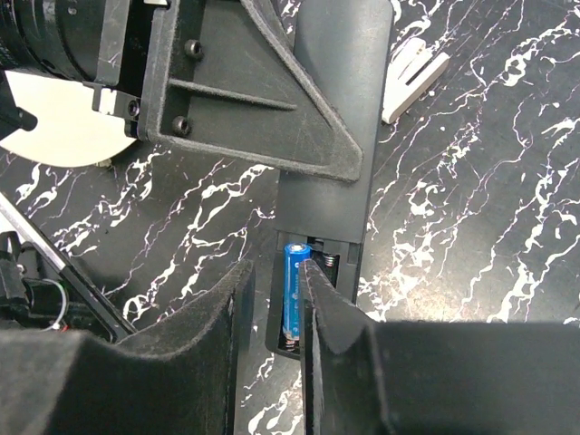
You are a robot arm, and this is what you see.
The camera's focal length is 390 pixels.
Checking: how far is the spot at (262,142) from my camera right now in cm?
15.5
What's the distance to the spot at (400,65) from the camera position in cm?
45.9
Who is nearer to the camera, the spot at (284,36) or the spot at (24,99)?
spot at (284,36)
